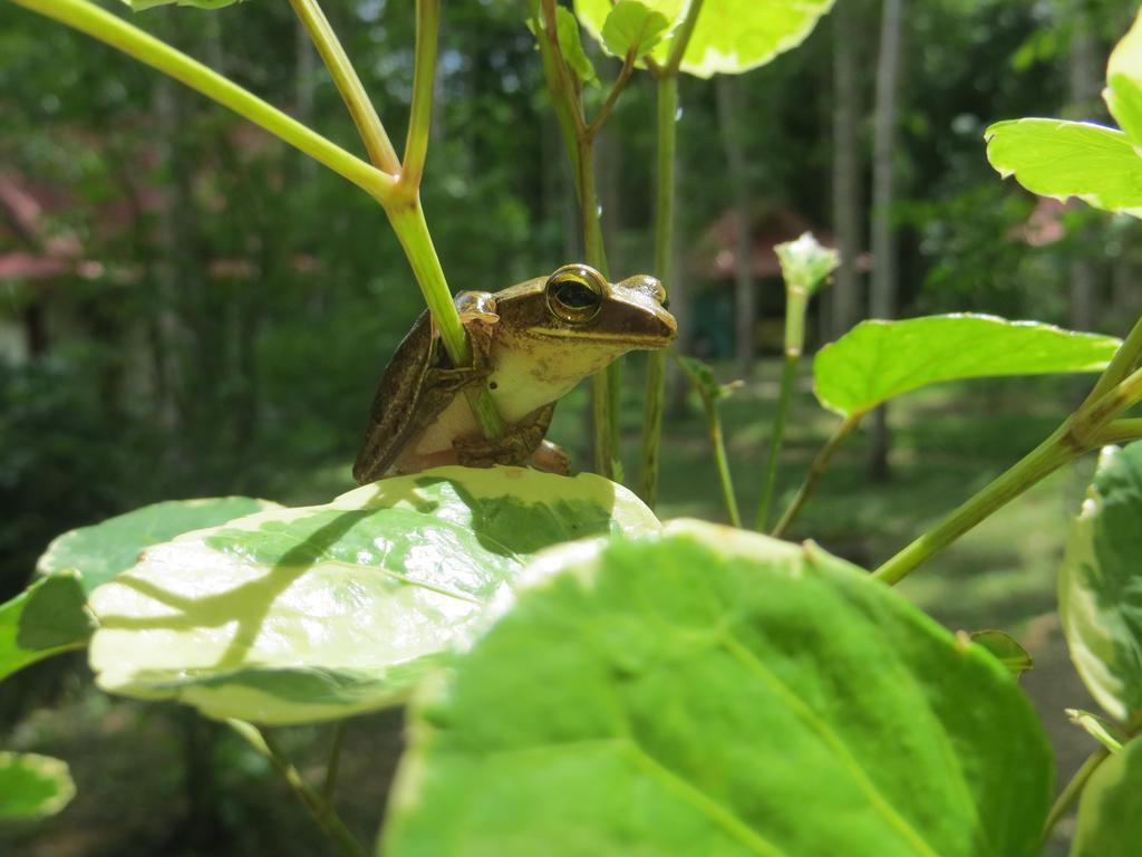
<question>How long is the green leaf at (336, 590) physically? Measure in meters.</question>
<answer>0.068 metres end to end.</answer>
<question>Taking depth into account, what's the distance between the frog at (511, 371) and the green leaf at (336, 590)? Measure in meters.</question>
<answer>About 0.065 metres, straight-line.</answer>
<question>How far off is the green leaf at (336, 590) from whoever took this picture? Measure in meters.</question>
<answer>That's 0.169 metres.</answer>
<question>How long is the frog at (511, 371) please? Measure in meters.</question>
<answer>I'd guess 0.058 metres.</answer>
